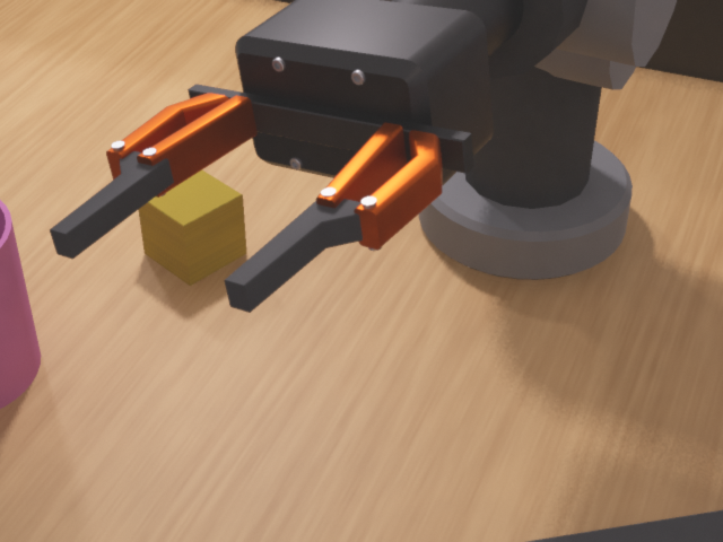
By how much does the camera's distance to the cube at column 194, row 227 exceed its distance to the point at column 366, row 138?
About 269 mm.
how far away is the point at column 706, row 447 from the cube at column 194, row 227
roughly 300 mm
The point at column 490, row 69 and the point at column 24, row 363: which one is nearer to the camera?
Pretty sure it's the point at column 490, row 69.
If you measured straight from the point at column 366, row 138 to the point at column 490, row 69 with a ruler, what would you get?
It's about 128 mm.
